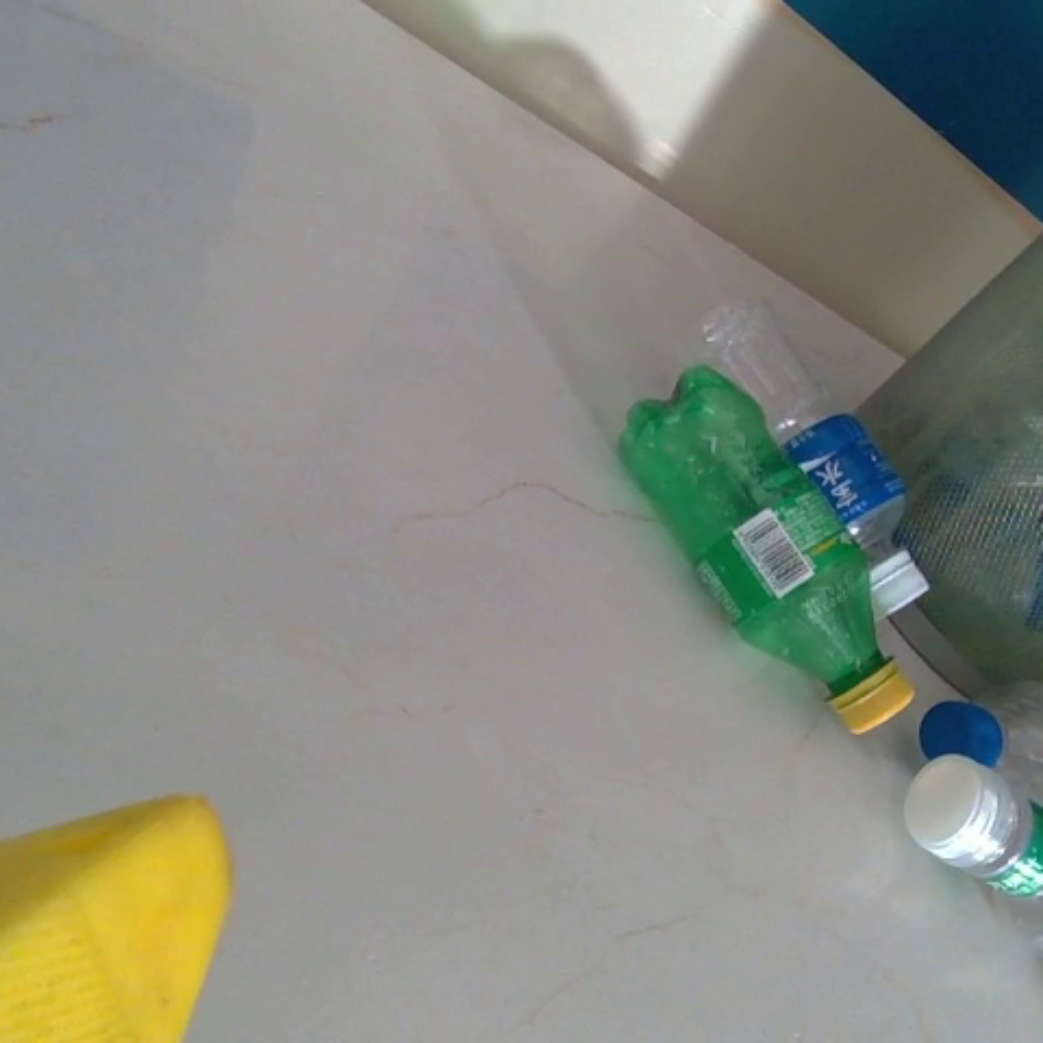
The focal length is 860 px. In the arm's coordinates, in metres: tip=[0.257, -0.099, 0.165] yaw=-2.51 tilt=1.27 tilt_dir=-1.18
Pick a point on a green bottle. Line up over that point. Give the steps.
Green bottle: at (757, 544)
Where the gripper would land: below the image
Offset right in the image ≈ 0.126 m
Offset up in the image ≈ 0.178 m
Image right, in the arm's axes = (cos(yaw), sin(yaw)) = (cos(-2.51), sin(-2.51)) = (-0.807, -0.590)
Image up, in the arm's axes = (-sin(yaw), cos(yaw)) = (0.590, -0.807)
Move = offset right * image right + offset up * image up = 0.126 * (-0.807, -0.590) + 0.178 * (0.590, -0.807) = (0.003, -0.218) m
Target = tip + move = (0.257, -0.099) + (0.003, -0.218) = (0.260, -0.317) m
Length of the move = sqrt(0.003^2 + (-0.218)^2) = 0.218 m
Already lined up (within 0.02 m)? 0.218 >= 0.02, so no
